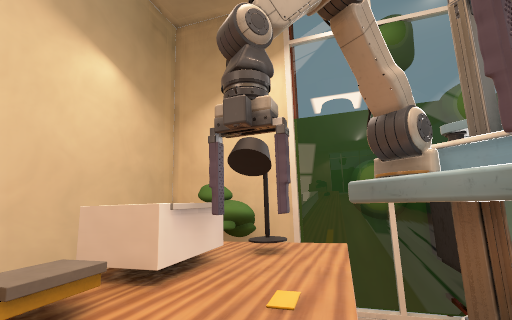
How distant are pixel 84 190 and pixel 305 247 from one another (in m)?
1.547

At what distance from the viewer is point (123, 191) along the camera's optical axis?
2.118m

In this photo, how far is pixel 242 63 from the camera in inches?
13.14

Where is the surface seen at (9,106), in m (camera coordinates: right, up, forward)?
(-1.352, 0.294, 1.418)

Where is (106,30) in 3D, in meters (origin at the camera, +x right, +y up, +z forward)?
(-1.206, 1.044, 2.085)

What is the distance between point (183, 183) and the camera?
106.72 inches

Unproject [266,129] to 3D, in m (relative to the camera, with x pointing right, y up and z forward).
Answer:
(0.014, 0.042, 0.355)

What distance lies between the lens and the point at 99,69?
1.992 metres

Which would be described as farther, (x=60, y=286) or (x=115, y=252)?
(x=115, y=252)

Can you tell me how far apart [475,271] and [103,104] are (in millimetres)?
2296

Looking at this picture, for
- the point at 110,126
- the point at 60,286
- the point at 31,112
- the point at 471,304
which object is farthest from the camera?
the point at 110,126

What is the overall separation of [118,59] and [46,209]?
1.308m

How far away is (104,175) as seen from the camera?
195.9 centimetres

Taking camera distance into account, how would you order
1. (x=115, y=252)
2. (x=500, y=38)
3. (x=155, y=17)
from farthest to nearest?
(x=155, y=17) > (x=115, y=252) > (x=500, y=38)

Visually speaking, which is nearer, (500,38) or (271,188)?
(500,38)

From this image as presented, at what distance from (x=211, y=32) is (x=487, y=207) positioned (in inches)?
116.49

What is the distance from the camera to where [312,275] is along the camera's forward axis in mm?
769

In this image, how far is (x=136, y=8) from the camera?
7.997ft

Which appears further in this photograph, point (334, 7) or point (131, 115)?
point (131, 115)

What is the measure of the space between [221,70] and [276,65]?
0.605m

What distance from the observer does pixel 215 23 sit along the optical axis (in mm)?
2886

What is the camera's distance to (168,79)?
9.281 feet

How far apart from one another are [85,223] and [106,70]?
1681 mm
